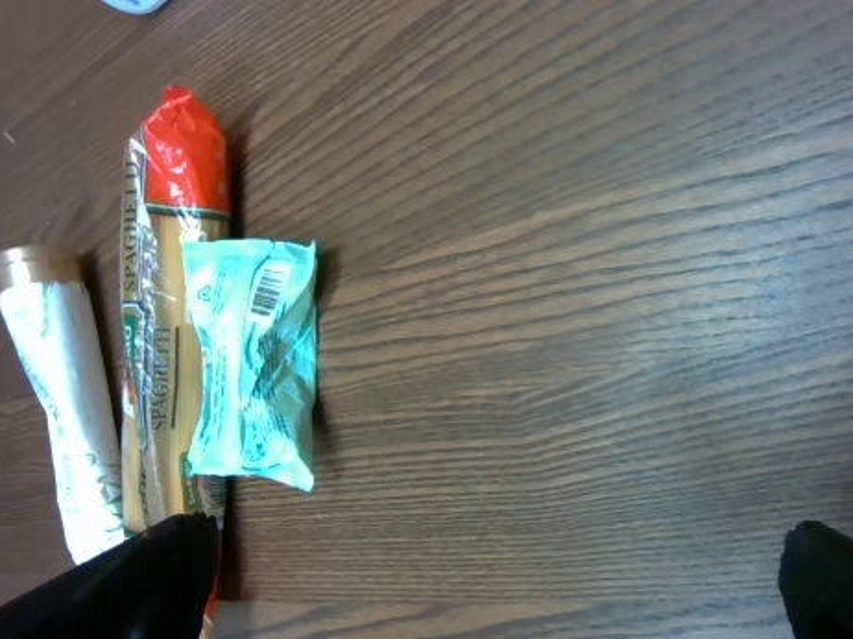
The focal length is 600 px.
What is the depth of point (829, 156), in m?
0.206
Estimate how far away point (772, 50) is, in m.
0.214
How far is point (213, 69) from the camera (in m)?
0.359
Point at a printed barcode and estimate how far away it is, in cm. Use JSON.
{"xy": [276, 270], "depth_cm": 29.8}
